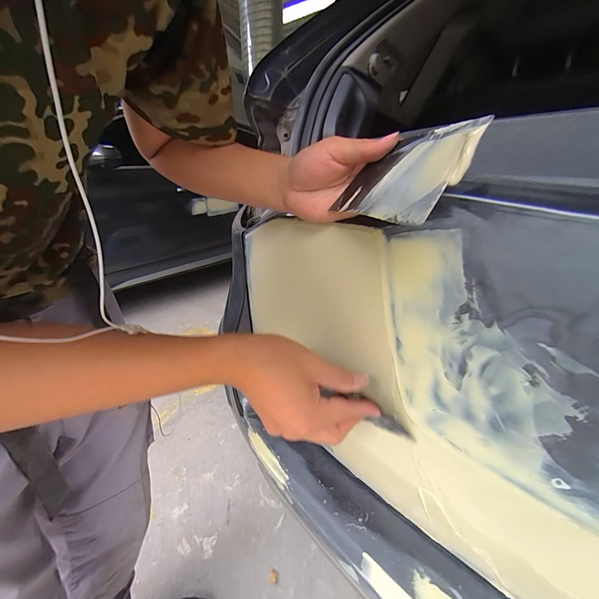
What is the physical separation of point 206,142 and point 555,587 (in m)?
0.533

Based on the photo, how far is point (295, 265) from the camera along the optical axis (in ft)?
1.150

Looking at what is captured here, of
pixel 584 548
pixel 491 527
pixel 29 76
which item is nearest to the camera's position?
pixel 29 76

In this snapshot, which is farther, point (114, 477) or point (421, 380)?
point (114, 477)

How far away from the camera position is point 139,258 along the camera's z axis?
2475 millimetres

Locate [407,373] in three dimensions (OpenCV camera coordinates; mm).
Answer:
(103, 70, 273)

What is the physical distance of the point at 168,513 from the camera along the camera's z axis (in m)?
0.886

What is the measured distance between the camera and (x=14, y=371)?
19.8cm

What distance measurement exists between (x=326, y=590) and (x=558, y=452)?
81.4cm

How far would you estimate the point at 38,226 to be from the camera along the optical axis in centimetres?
23.8

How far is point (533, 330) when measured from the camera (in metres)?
0.222

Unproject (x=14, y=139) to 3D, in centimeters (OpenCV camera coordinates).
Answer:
(-18.3, -10.2, 18.5)

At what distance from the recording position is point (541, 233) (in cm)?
21.4

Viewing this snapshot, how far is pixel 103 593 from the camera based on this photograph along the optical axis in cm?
52.8

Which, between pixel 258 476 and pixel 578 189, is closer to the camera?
pixel 578 189

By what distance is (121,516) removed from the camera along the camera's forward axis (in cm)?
51.0

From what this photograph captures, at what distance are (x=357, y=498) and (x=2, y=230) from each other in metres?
0.458

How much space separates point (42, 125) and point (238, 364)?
0.711 feet

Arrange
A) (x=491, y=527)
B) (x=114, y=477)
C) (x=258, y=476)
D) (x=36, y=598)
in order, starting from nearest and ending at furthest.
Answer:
(x=491, y=527), (x=36, y=598), (x=114, y=477), (x=258, y=476)

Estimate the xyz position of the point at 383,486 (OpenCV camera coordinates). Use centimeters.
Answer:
(10.1, 22.4, 34.7)

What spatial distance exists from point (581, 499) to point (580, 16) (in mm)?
1092

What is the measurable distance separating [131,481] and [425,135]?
65.8cm
